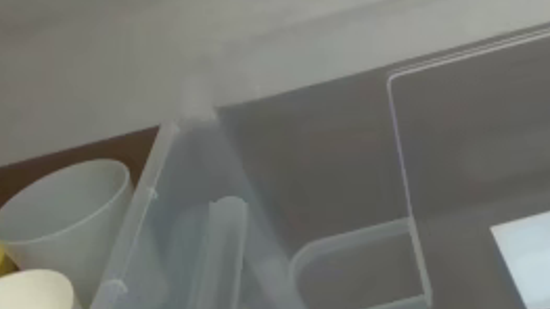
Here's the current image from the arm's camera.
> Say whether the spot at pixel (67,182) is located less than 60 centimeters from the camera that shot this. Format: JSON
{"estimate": true}
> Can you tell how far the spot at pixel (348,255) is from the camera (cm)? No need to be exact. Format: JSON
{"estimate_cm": 39}
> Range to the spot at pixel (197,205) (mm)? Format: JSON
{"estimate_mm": 287}
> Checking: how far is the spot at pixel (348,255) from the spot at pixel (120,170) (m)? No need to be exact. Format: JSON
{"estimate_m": 0.14}
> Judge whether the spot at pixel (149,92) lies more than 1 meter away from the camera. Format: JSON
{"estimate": false}
